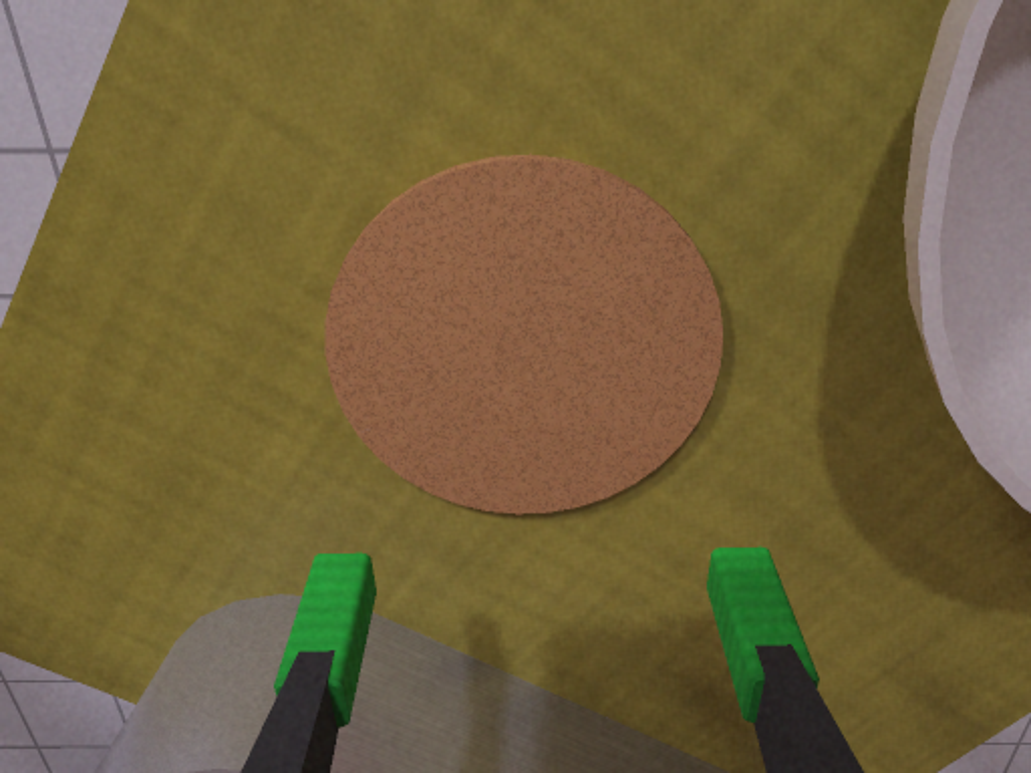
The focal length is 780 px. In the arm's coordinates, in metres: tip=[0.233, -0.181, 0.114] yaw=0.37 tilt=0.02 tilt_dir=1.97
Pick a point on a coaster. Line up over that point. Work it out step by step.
Coaster: at (524, 335)
Spot straight below the gripper: (533, 362)
Error right in the image ≈ -0.003 m
Error up in the image ≈ 0.006 m
Image right, in the arm's axes = (cos(yaw), sin(yaw)) = (cos(0.37), sin(0.37)) = (0.932, 0.362)
Image up, in the arm's axes = (-sin(yaw), cos(yaw)) = (-0.362, 0.932)
Move = error right * image right + error up * image up = -0.003 * (0.932, 0.362) + 0.006 * (-0.362, 0.932) = (-0.005, 0.005) m
Target = tip + move = (0.233, -0.181) + (-0.005, 0.005) = (0.228, -0.176) m
Length of the move = sqrt((-0.005)^2 + 0.005^2) = 0.007 m
Already lined up (within 0.02 m)? 0.007 < 0.02, so yes
